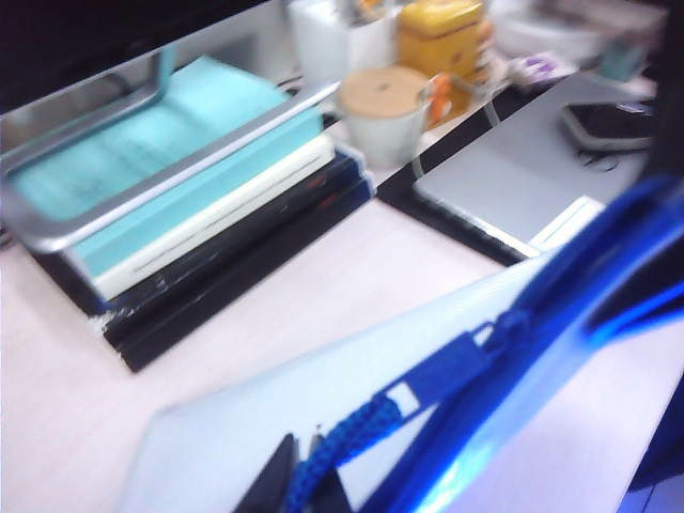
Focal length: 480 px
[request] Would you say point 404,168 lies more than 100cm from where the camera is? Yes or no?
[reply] No.
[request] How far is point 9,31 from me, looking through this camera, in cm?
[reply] 30.5cm.
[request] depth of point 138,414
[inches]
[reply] 14.3in.
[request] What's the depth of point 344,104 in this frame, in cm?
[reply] 51.4cm.
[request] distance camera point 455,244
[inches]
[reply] 18.5in.
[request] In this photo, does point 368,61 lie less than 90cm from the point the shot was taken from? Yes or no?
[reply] Yes.
